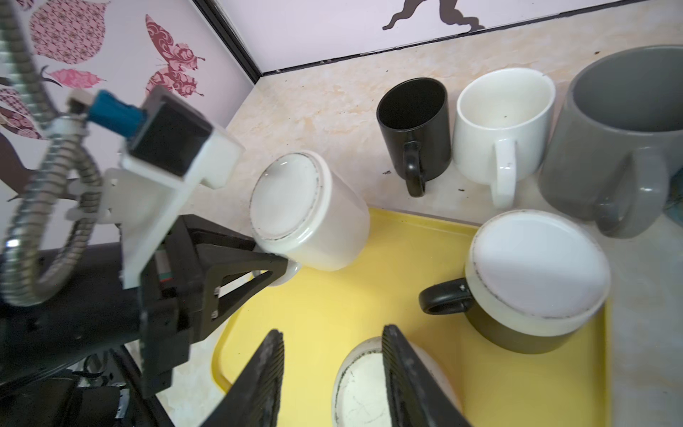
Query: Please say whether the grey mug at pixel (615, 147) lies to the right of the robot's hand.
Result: yes
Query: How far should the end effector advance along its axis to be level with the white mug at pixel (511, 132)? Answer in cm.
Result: Estimated 15.9cm.
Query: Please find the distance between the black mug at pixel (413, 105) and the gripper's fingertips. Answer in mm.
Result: The black mug at pixel (413, 105) is 298mm away.
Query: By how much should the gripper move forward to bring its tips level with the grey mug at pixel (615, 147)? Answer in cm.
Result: It's 9.8cm.
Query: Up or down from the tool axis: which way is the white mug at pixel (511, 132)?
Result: It's up.
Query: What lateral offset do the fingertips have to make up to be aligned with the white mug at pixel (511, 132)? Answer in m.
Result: Probably 0.167m right.
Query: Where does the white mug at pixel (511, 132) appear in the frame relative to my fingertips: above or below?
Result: In the frame, the white mug at pixel (511, 132) is above the fingertips.
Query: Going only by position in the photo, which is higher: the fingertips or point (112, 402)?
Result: The fingertips are higher in the photo.
